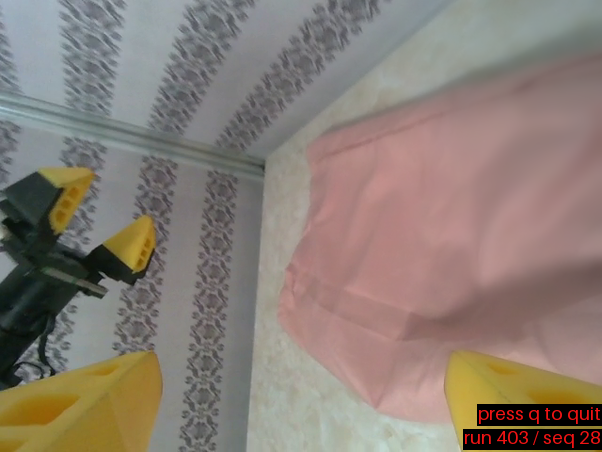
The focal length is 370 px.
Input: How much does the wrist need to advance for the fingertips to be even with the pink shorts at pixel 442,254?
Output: Measured along the approach axis, the fingertips are short of the pink shorts at pixel 442,254 by 226 millimetres.
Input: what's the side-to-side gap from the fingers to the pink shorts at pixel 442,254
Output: The side-to-side move that centers the gripper on the pink shorts at pixel 442,254 is 130 millimetres to the right.
